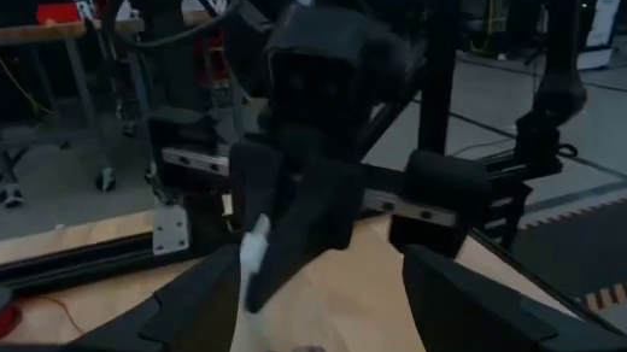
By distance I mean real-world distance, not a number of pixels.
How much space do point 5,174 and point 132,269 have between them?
8.081 ft

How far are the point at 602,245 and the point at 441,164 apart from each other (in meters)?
1.91

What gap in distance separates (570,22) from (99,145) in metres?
2.56

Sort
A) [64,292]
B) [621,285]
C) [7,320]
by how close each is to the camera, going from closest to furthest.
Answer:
1. [7,320]
2. [64,292]
3. [621,285]

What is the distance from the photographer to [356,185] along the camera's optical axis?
0.20m

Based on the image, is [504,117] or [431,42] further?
[504,117]

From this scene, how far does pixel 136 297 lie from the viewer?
476 mm

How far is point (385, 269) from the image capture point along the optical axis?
50.9 centimetres

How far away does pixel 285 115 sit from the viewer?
0.715ft

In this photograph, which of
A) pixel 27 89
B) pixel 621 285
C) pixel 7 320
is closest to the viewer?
pixel 7 320

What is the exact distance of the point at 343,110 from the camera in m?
0.21

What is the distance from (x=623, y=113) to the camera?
3254 mm

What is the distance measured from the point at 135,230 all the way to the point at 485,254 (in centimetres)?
52.0

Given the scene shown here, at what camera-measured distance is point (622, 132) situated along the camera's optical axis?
291.2 cm

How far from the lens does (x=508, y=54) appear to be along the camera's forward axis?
5043 mm

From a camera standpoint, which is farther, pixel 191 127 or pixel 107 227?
pixel 107 227

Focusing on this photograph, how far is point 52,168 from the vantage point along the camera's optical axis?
9.238 ft

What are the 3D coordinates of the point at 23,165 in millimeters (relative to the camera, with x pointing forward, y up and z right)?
(2902, 82, -2262)

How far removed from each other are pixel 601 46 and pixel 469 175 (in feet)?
17.84

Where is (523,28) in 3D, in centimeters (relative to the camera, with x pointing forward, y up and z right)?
(492.8, 178.6, 254.1)

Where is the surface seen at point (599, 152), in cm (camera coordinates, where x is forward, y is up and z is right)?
(261.2, 14.9, 184.4)

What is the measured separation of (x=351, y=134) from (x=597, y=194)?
7.952 ft

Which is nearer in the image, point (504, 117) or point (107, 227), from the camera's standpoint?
point (107, 227)
